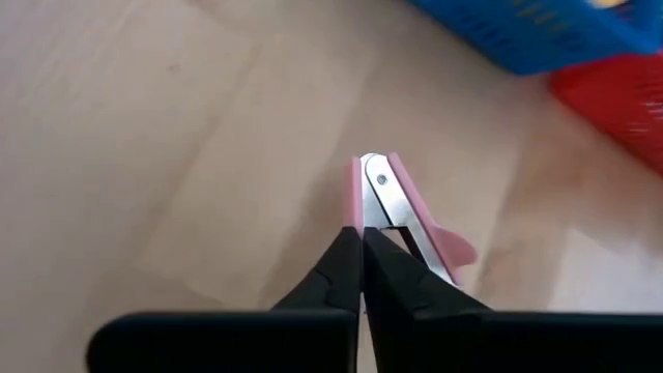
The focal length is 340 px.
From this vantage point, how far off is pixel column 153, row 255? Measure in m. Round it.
approximately 0.12 metres

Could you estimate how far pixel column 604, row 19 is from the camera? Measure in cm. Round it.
approximately 13 centimetres

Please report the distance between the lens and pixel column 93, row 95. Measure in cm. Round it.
approximately 12 centimetres

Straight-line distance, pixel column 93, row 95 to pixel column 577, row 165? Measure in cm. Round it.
approximately 24 centimetres

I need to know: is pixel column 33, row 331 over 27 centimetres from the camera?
nope

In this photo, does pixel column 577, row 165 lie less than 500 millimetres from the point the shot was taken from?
yep

